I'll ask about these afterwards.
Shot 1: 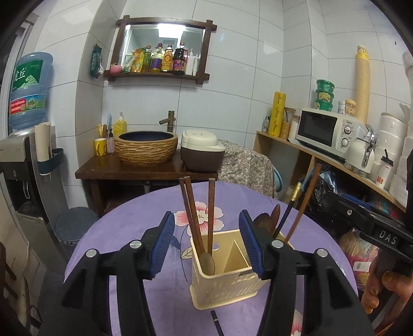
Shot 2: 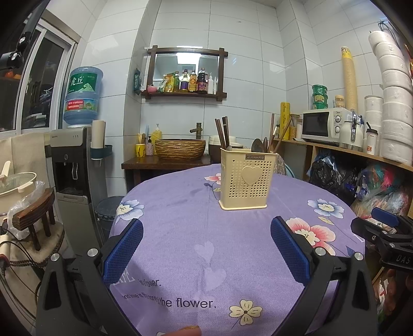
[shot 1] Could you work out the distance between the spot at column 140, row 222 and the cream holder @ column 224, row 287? Around 31.7 cm
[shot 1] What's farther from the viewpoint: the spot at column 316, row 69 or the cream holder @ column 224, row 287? The spot at column 316, row 69
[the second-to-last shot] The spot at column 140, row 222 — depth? Around 40.7 cm
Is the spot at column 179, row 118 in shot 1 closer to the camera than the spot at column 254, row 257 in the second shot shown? No
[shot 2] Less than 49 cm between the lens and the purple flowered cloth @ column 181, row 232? Yes
